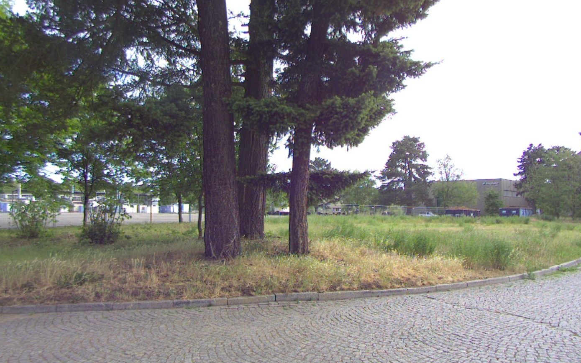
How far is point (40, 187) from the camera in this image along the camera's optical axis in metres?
20.4

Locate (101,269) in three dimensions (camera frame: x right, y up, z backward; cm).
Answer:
(-349, -156, -724)

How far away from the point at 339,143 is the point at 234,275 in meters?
3.55

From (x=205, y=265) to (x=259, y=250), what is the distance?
8.25ft

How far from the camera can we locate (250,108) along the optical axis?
8138mm

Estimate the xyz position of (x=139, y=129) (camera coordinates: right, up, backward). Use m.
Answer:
(-2.91, 0.96, -7.74)

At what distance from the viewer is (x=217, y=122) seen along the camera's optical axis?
27.6 ft

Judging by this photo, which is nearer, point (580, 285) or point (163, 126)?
point (163, 126)

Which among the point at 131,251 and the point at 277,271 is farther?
the point at 131,251

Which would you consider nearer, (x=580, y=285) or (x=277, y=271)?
(x=277, y=271)

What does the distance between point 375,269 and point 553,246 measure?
9549mm

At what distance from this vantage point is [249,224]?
462 inches

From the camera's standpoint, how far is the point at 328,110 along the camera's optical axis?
824cm

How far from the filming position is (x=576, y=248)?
52.6 ft

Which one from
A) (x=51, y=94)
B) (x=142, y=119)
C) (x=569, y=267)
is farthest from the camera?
(x=569, y=267)

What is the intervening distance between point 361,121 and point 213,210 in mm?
3767

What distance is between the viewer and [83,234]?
13478 mm

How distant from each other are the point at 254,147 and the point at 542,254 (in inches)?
384

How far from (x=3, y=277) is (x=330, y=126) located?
6721 millimetres

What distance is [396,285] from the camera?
8.48 m

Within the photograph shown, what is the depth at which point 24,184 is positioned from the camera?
19.6m

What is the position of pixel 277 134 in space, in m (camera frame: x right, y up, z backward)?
(-0.29, 0.97, -8.97)

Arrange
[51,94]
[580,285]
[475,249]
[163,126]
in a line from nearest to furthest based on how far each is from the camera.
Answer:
[163,126] → [580,285] → [51,94] → [475,249]
